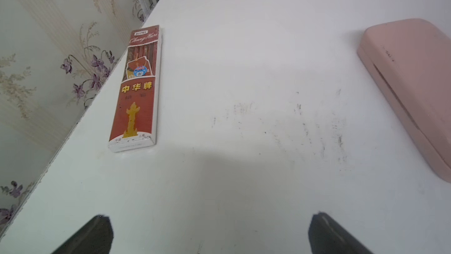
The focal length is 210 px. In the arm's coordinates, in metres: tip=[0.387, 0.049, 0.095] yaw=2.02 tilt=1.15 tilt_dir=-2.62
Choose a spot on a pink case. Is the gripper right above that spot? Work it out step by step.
Pink case: pixel (434, 101)
Going straight down, the gripper lands at: (229, 249)
Offset right in the image ≈ 0.181 m
Offset up in the image ≈ 0.092 m
Image right, in the arm's axes = (cos(yaw), sin(yaw)) = (cos(2.02), sin(2.02)) = (-0.434, 0.901)
Image up, in the arm's axes = (-sin(yaw), cos(yaw)) = (-0.901, -0.434)
Move = offset right × image right + offset up × image up = 0.181 × (-0.434, 0.901) + 0.092 × (-0.901, -0.434) = (-0.161, 0.123) m
Target = tip + move = (0.387, 0.049) + (-0.161, 0.123) = (0.226, 0.172) m
Distance to move = √((-0.161)² + 0.123²) = 0.203 m
Lined up (within 0.02 m)? 0.203 ≥ 0.02, so no
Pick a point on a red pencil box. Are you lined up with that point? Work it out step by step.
Red pencil box: pixel (139, 88)
Going straight down, the gripper lands at: (229, 249)
Offset right in the image ≈ -0.101 m
Offset up in the image ≈ 0.157 m
Image right, in the arm's axes = (cos(yaw), sin(yaw)) = (cos(2.02), sin(2.02)) = (-0.434, 0.901)
Image up, in the arm's axes = (-sin(yaw), cos(yaw)) = (-0.901, -0.434)
Move = offset right × image right + offset up × image up = -0.101 × (-0.434, 0.901) + 0.157 × (-0.901, -0.434) = (-0.098, -0.159) m
Target = tip + move = (0.387, 0.049) + (-0.098, -0.159) = (0.289, -0.110) m
Distance to move = √((-0.098)² + (-0.159)²) = 0.187 m
Lined up (within 0.02 m)? 0.187 ≥ 0.02, so no
